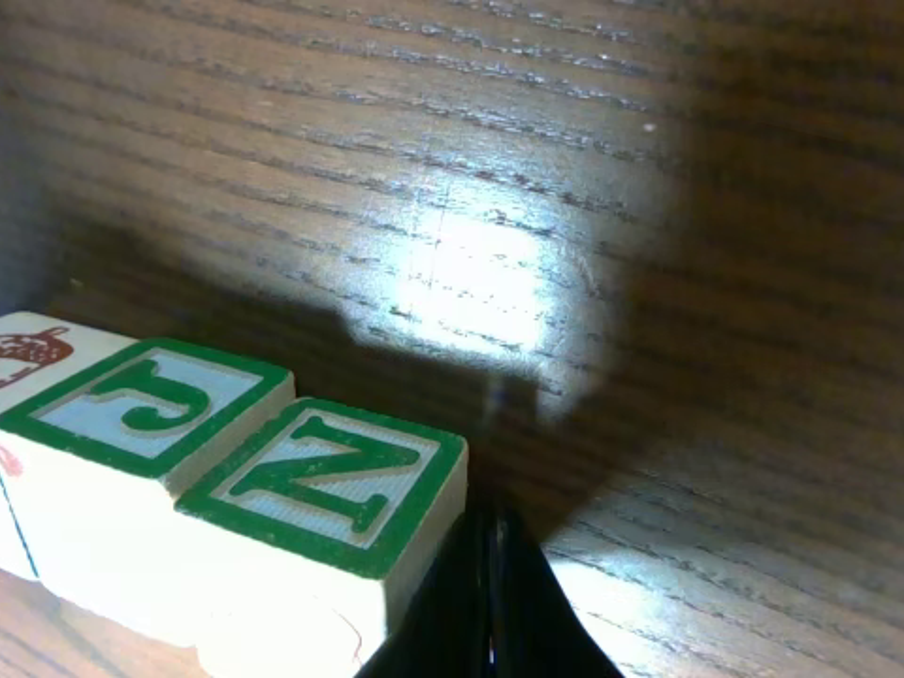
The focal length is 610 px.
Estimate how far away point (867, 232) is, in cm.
6.2
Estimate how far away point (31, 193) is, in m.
0.10
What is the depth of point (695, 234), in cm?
6.8
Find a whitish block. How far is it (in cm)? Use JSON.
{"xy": [129, 430], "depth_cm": 8.0}
